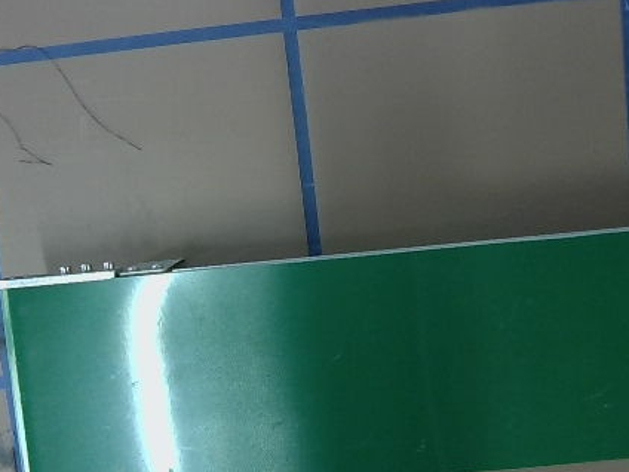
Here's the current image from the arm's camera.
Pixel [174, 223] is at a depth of 20.0 inches.
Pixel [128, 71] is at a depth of 19.8 inches.
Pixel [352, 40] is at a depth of 19.9 inches.
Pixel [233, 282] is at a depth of 17.4 inches.
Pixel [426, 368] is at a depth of 17.6 inches.
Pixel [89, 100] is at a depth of 19.8 inches.
